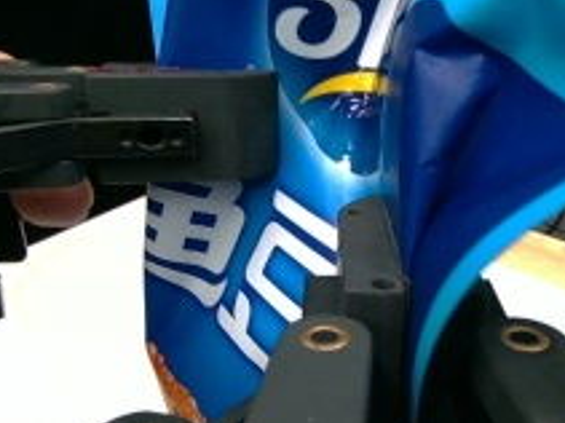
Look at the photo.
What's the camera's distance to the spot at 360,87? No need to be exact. Around 118 millimeters.
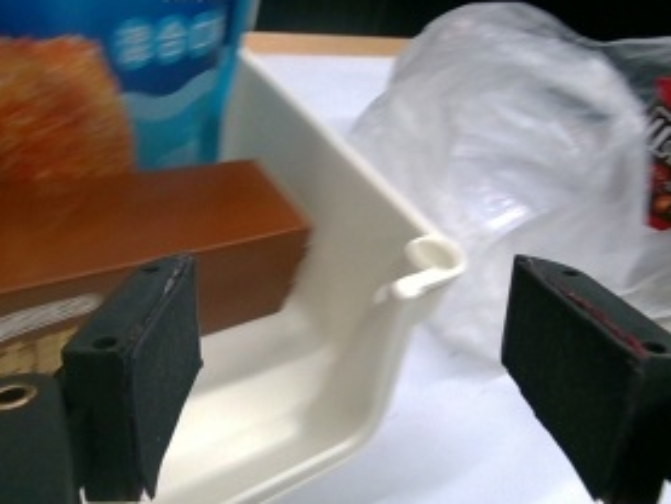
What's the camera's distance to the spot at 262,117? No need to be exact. Around 248 millimeters.
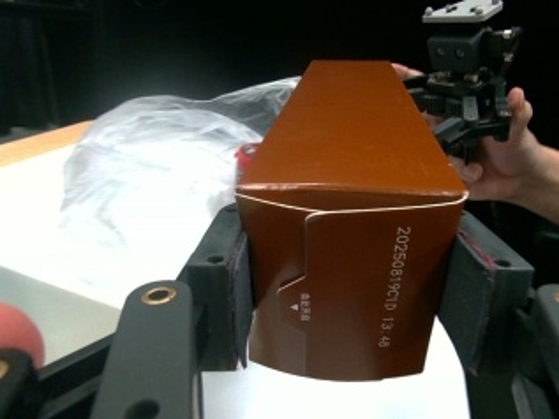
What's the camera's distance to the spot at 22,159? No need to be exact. Around 488 millimeters.
